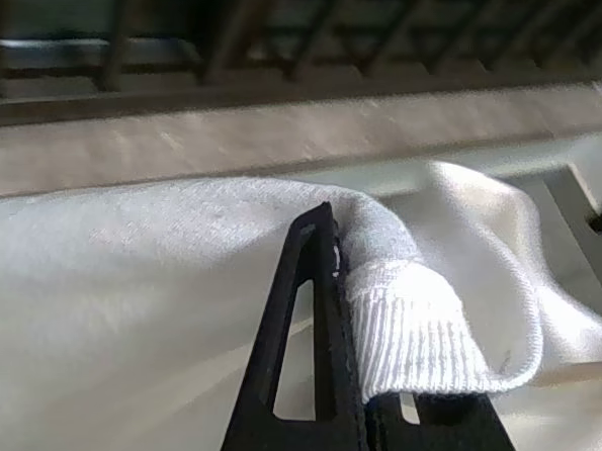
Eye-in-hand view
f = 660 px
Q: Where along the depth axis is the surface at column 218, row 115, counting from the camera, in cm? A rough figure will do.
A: 89 cm
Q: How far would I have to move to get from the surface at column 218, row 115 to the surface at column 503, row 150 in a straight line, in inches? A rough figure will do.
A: 25 in
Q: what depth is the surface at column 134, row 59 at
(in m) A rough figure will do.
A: 0.79 m
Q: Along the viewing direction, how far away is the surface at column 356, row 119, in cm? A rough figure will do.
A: 100 cm
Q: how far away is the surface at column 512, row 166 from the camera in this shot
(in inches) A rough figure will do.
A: 55 in
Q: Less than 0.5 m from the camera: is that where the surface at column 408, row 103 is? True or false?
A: False
